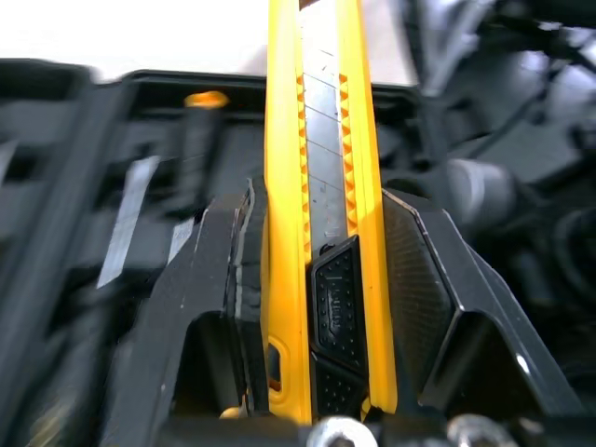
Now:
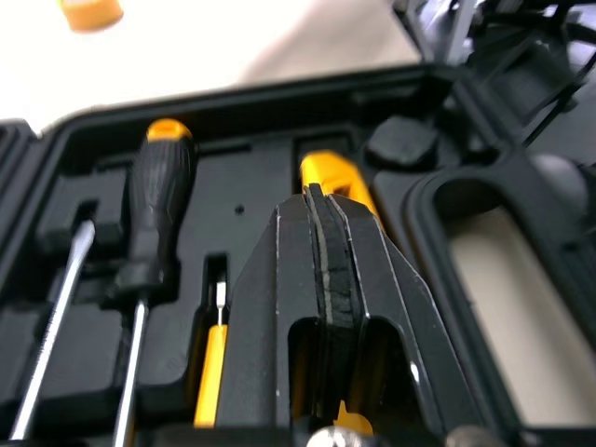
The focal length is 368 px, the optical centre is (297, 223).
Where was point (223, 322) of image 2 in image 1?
hidden
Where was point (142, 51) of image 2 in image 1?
[180, 10]
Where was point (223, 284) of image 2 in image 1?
hidden
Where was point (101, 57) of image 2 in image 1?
[142, 7]
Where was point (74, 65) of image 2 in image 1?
[118, 10]
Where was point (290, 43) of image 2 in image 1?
hidden
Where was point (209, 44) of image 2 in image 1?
[239, 18]
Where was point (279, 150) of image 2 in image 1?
hidden
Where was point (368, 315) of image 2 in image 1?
on the gripper
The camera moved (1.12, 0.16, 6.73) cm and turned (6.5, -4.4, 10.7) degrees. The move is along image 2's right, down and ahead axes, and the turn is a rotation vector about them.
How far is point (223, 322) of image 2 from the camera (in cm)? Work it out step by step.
Same point in image 1: hidden, so can't triangulate
Depth by eye ≈ 11.4 cm
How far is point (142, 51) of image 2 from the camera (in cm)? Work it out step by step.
Same point in image 1: (180, 10)
Lens distortion: small
Corrected for the turn = (180, 10) rotated by (-6.5, 4.4, -10.7) degrees = (185, 87)
Parallax in x = 185 − 142 = 43 px
Pixels from centre = 185 − 297 = -112 px
Depth = (focal length × move right − pixels from centre × move ahead) / parallax = (368 × 1.12 − (-112) × 6.73) / 43 = (412.16 − (-753.76)) / 43 = 1165.92 / 43 = 27.1 cm
